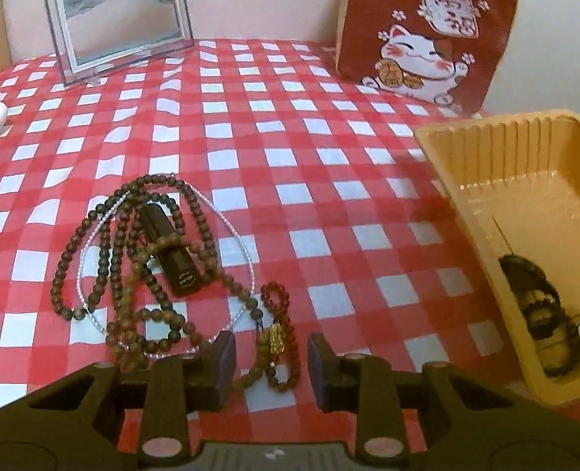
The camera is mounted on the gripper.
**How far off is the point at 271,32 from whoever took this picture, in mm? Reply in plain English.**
The z-distance from the camera to the point at 271,32 is 614 millimetres.

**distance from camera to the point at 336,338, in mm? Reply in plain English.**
The camera is separated from the point at 336,338 by 239 millimetres.

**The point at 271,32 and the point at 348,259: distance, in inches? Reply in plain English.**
The straight-line distance between the point at 271,32 and the point at 348,259 is 20.1 inches.

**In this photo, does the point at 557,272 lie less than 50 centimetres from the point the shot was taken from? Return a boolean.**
True

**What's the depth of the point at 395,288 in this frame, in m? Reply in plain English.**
The point at 395,288 lies at roughly 0.275 metres from the camera.

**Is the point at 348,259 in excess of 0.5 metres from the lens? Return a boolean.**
False

